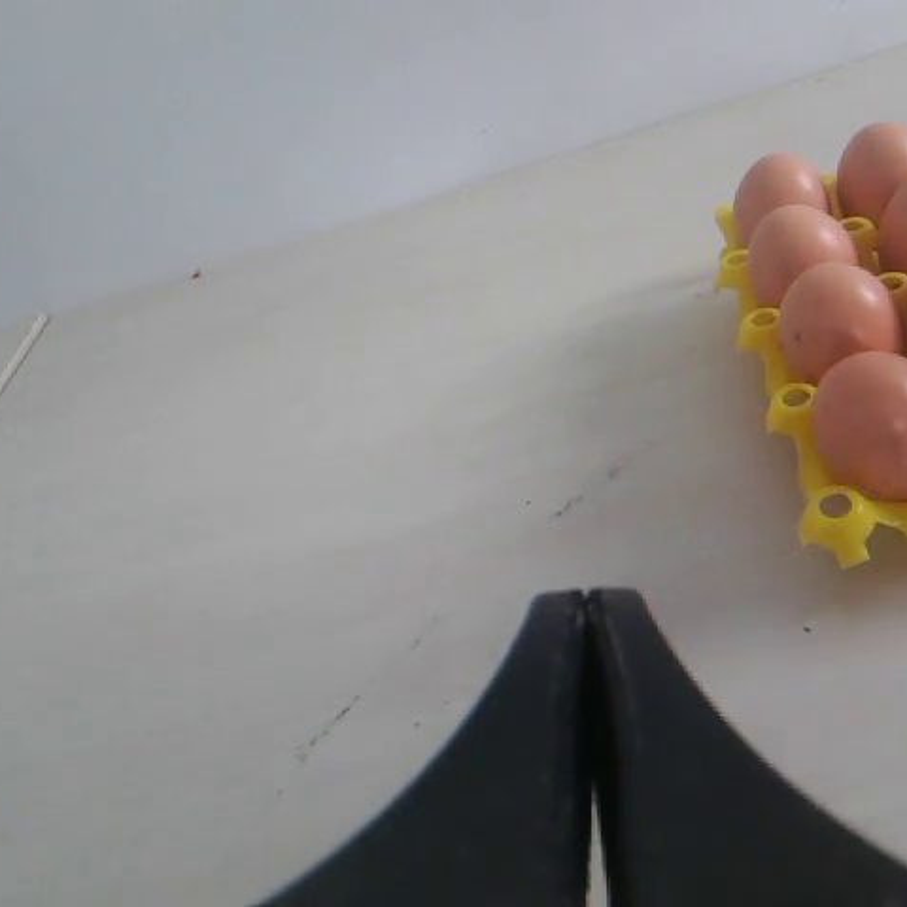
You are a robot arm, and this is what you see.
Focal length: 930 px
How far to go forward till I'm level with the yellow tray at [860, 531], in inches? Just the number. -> 5.8
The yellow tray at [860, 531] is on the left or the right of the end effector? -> right
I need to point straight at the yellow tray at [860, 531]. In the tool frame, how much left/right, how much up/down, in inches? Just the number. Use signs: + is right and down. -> 3.3, 2.4
